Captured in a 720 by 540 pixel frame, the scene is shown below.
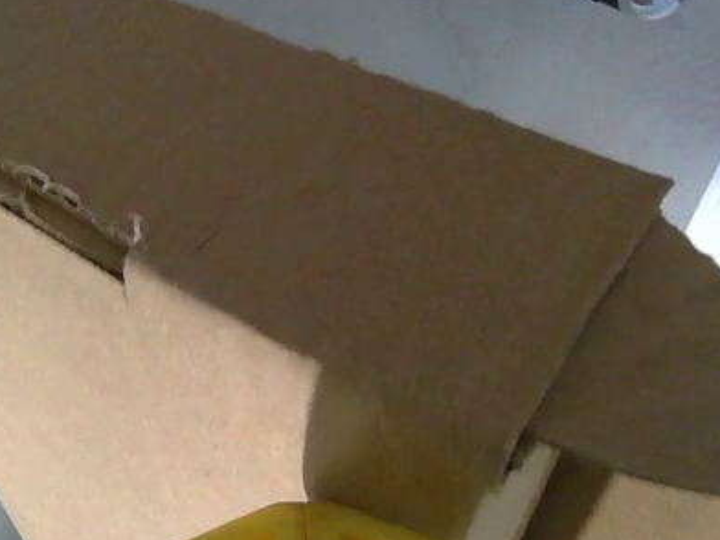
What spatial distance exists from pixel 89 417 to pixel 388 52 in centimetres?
18.1

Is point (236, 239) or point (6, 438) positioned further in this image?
point (6, 438)

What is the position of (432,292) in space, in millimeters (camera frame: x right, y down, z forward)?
(9, 3, 88)

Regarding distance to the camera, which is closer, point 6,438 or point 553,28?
point 6,438

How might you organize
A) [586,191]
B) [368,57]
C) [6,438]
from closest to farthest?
[586,191], [6,438], [368,57]

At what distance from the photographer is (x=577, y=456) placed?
0.078 meters

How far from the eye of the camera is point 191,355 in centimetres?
9.5

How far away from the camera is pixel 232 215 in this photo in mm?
96

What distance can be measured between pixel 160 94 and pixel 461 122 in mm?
48

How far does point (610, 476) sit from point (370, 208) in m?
0.044

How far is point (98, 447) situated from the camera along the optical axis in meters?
0.141

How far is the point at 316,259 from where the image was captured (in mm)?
91

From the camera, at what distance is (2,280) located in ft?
0.398

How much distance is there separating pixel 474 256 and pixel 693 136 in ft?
1.436

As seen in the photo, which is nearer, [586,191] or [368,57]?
[586,191]

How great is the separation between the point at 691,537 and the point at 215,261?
63 mm

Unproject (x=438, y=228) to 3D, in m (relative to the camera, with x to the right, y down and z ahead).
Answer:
(0.010, -0.005, 0.097)

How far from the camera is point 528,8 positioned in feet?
0.981

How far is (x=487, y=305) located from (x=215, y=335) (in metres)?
0.033

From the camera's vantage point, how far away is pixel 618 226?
3.98 inches

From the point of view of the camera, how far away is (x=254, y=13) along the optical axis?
22.0 centimetres

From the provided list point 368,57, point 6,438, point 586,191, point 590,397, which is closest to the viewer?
point 590,397

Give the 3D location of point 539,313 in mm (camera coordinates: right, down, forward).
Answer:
(21, 5, 88)
